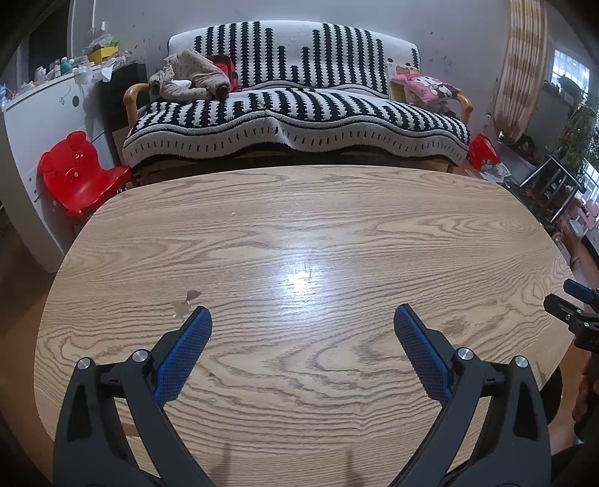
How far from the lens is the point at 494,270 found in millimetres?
283

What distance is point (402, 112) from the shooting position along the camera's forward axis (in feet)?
2.704

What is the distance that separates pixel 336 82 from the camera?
106.7 centimetres

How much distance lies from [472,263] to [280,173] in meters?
0.381

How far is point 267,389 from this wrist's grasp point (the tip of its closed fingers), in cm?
11.4

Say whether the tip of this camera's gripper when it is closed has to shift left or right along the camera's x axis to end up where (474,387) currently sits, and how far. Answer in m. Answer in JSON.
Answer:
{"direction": "right", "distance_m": 0.056}

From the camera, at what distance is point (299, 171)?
0.437 meters

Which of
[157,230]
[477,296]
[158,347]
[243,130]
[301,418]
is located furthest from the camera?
[243,130]

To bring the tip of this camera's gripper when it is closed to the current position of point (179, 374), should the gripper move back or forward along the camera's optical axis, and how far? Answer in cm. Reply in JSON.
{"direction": "back", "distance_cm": 5.9}

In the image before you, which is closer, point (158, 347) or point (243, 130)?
point (158, 347)

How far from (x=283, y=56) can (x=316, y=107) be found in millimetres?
577

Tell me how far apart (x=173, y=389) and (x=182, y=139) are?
34.76 inches

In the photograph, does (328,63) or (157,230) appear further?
(328,63)

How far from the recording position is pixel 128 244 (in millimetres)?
289

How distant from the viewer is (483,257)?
304mm

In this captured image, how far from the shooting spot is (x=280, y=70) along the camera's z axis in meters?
1.005

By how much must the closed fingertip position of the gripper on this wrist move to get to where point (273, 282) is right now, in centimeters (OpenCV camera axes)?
(-3.1, 1.0, 13.2)

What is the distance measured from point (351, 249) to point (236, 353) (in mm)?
192

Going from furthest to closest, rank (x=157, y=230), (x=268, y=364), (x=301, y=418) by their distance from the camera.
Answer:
1. (x=157, y=230)
2. (x=268, y=364)
3. (x=301, y=418)

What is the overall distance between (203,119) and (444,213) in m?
0.818

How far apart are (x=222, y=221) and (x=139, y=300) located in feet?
0.547

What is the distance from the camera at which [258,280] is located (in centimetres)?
26.3

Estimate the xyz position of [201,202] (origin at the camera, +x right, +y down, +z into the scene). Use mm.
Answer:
(-166, -69, 359)

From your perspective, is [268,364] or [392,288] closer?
[268,364]

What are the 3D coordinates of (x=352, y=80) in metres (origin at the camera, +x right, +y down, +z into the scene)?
(0.301, -0.947, 1.073)

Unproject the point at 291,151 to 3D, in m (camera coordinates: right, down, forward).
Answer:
(-0.032, -0.350, 0.832)

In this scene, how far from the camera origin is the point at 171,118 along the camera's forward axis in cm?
68.5
